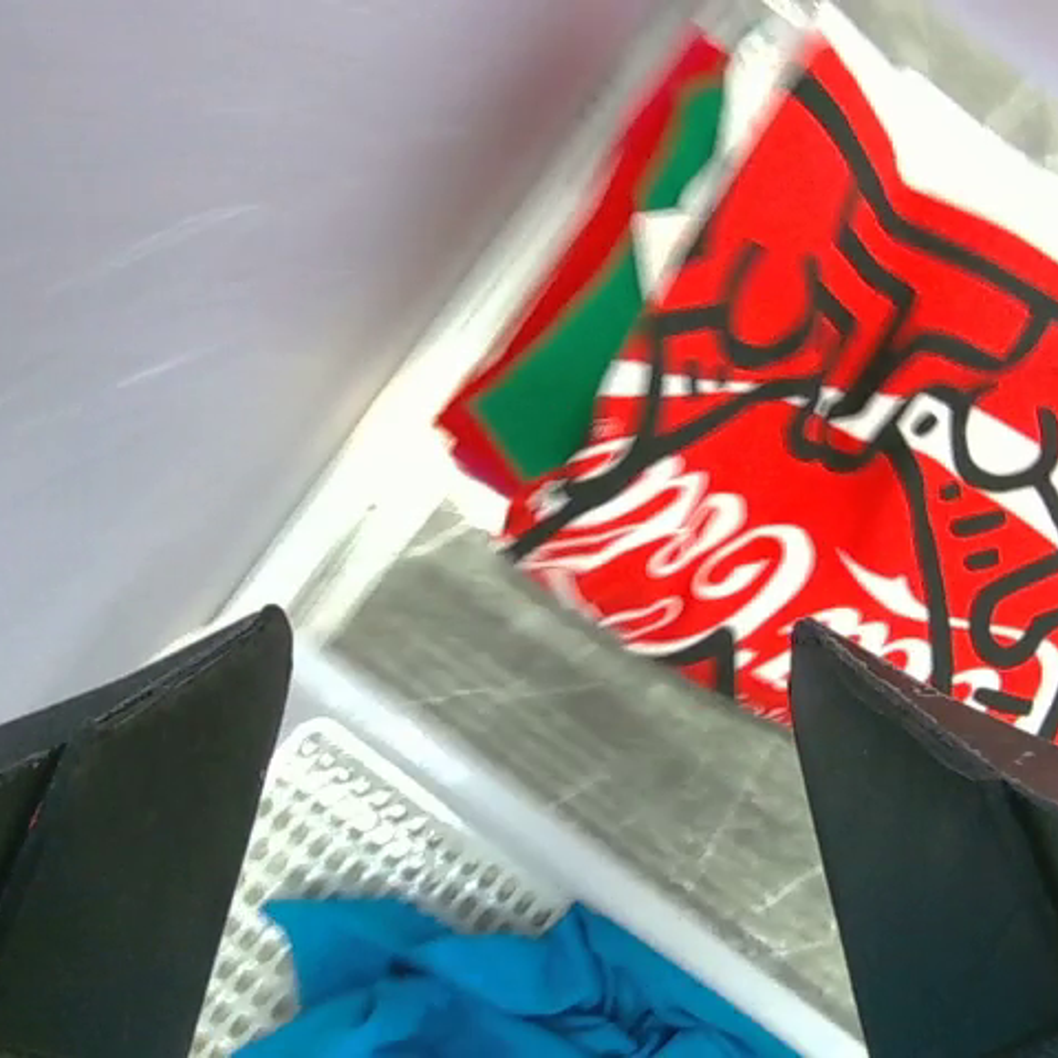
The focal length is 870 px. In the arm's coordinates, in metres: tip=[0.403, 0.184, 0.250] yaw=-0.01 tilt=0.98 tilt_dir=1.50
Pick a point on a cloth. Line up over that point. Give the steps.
Cloth: pixel (395, 986)
Spot straight below the gripper: (511, 626)
Error right in the image ≈ -0.044 m
Error up in the image ≈ -0.139 m
Image right, in the arm's axes = (cos(yaw), sin(yaw)) = (cos(-0.01), sin(-0.01)) = (1.000, -0.010)
Image up, in the arm's axes = (-sin(yaw), cos(yaw)) = (0.010, 1.000)
Move = error right * image right + error up * image up = -0.044 * (1.000, -0.010) + (-0.139) * (0.010, 1.000) = (-0.045, -0.139) m
New position = tip + move = (0.403, 0.184) + (-0.045, -0.139) = (0.358, 0.045) m
Distance to move = sqrt((-0.045)^2 + (-0.139)^2) = 0.146 m
Lined up before moving (within 0.02 m)? 0.146 >= 0.02, so no
